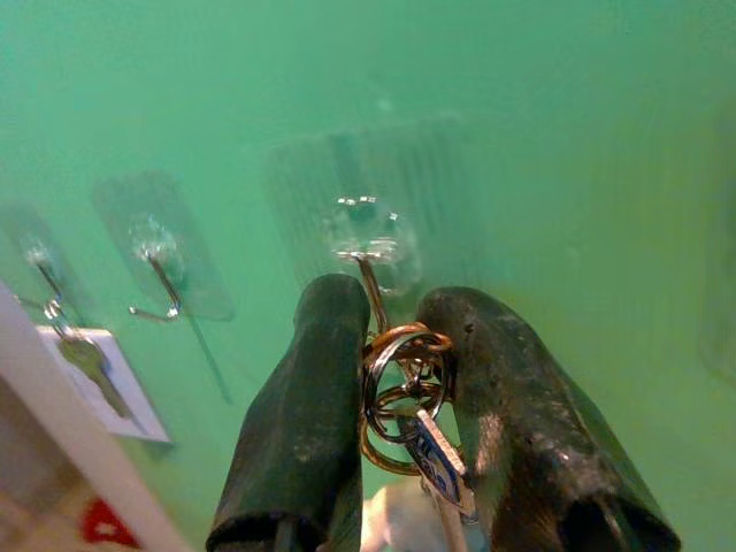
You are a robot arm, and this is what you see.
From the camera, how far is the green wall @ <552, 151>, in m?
0.084 m
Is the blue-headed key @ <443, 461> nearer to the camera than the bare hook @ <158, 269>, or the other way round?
the blue-headed key
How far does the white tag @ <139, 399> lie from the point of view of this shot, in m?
0.252 m
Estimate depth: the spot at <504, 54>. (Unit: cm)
7.9 cm
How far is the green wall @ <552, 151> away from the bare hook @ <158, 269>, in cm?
14.0 cm
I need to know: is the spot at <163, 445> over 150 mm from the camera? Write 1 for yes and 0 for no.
1
